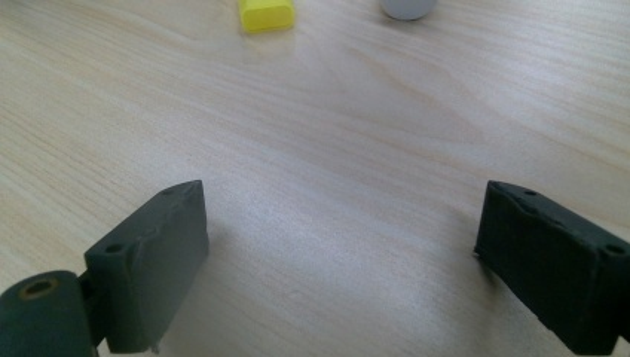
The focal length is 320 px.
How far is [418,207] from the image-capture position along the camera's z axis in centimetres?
10.7

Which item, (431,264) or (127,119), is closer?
(431,264)

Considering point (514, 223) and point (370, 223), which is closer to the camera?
point (514, 223)

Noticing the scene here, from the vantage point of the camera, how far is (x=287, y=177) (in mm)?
112

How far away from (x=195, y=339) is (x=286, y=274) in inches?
1.19

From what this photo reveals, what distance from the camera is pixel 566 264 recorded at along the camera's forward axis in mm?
62

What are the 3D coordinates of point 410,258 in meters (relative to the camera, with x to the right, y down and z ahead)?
(0.030, 0.025, 0.099)

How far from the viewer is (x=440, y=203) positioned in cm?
10.7

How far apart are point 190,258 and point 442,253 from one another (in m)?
0.07

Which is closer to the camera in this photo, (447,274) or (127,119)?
(447,274)

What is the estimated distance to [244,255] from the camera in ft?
0.33

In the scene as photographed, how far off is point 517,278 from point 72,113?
0.16 metres

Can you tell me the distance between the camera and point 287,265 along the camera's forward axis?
0.322 ft

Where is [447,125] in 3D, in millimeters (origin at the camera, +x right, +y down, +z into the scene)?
(51, -20, 123)

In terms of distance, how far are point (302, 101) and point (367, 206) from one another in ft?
0.16

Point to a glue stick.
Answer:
(407, 8)

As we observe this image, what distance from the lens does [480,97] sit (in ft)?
0.42

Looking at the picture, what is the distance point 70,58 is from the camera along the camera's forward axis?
0.463 feet

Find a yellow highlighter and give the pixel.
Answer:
[265, 14]
